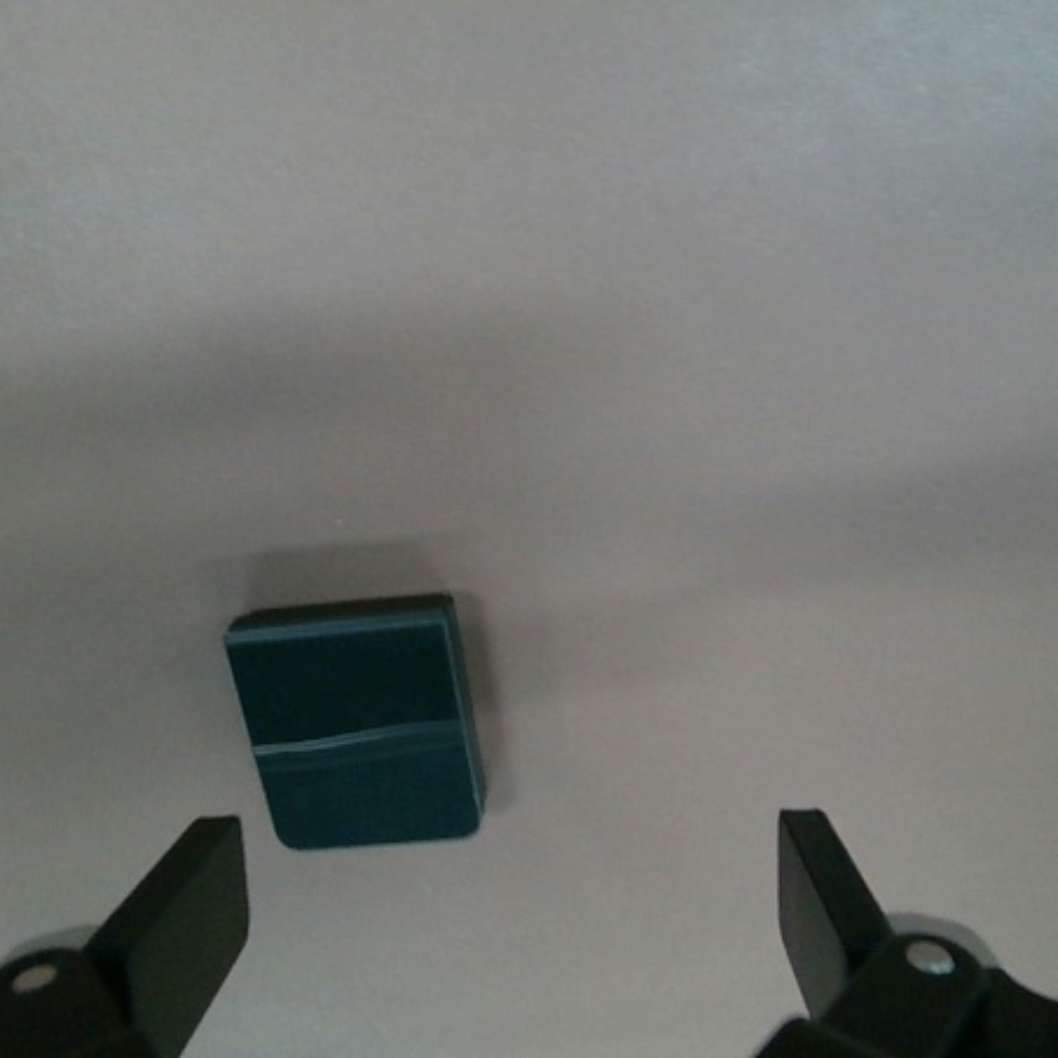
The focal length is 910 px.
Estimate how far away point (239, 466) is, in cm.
27.8
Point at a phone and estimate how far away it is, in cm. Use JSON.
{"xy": [359, 719], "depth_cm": 28.1}
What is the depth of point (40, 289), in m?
0.26
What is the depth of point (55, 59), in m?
0.24
